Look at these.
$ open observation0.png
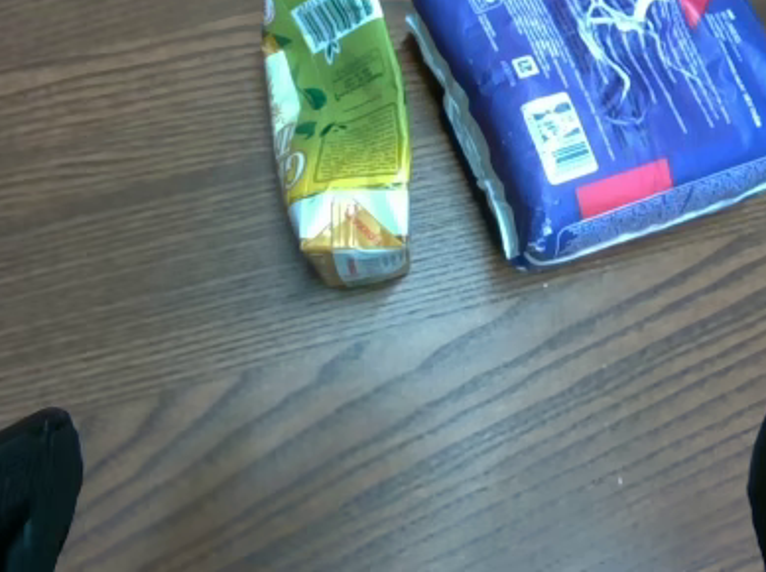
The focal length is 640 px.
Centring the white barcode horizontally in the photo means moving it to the left.
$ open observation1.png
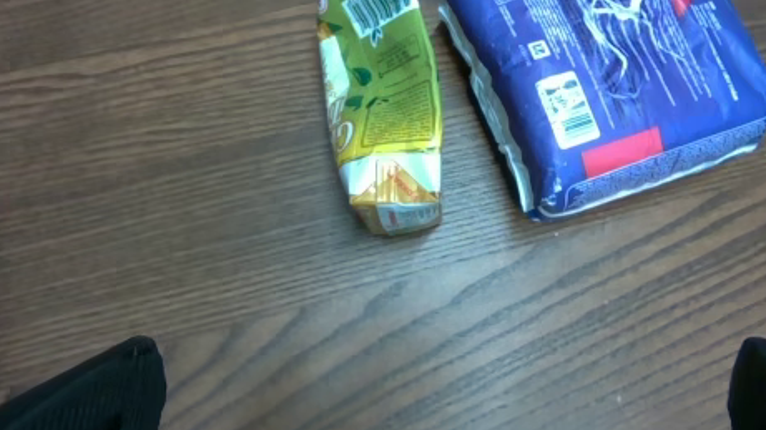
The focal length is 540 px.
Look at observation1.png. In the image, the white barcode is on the right.
